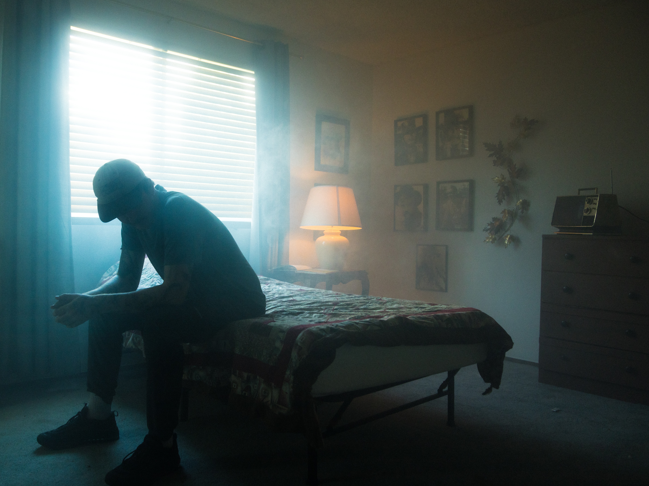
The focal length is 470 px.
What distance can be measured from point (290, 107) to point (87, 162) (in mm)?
1795

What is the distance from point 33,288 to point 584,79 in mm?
3883

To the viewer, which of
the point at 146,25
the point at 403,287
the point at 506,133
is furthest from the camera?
the point at 403,287

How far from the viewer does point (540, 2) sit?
11.0ft

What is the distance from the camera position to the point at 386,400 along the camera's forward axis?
2.65 m

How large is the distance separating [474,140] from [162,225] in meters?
3.01

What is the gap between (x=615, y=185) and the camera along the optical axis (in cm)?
332

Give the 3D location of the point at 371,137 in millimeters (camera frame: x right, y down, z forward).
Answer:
(468, -1063, 4797)

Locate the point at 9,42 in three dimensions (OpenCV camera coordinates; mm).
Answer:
(-1805, -1153, 2627)

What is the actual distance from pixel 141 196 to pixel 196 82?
2089 millimetres

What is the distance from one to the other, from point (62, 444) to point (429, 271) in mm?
3207

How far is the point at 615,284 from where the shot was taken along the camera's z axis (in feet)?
9.38

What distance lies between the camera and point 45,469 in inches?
68.1

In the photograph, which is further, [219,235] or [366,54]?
[366,54]

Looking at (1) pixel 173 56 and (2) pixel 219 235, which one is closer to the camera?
(2) pixel 219 235

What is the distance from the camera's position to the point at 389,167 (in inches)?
184

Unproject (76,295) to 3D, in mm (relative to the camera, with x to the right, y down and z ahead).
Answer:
(-909, 191, 1690)

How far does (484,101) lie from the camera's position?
13.0ft

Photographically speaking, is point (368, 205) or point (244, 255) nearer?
point (244, 255)

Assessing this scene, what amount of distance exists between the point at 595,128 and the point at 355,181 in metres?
2.05

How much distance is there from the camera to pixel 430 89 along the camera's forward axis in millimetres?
4337

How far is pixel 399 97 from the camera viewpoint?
15.0 feet

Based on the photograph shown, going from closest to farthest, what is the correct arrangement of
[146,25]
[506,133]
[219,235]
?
[219,235] < [146,25] < [506,133]
